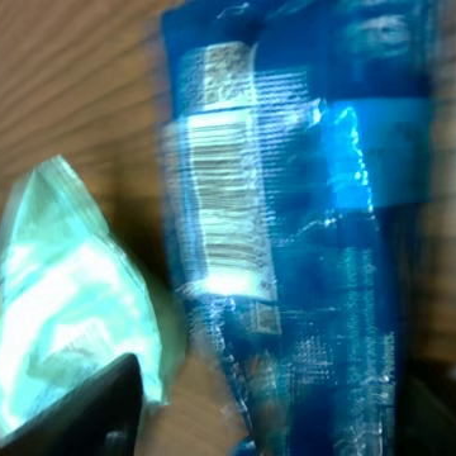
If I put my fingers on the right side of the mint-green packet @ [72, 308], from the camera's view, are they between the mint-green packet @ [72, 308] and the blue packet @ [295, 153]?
yes
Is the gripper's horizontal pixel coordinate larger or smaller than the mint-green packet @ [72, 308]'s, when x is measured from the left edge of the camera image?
larger
